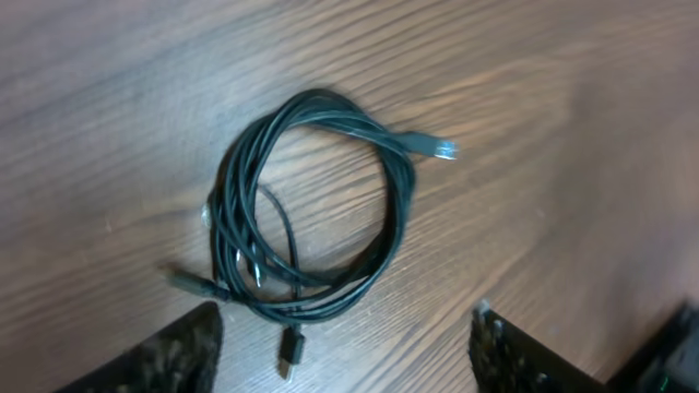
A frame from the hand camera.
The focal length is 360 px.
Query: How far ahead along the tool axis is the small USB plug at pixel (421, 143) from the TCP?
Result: 164 millimeters or so.
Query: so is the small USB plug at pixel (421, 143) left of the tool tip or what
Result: No.
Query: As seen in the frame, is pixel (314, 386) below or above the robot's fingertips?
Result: In the frame, pixel (314, 386) is below the robot's fingertips.
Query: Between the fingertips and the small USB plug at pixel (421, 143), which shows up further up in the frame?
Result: In the frame, the small USB plug at pixel (421, 143) appears further up.
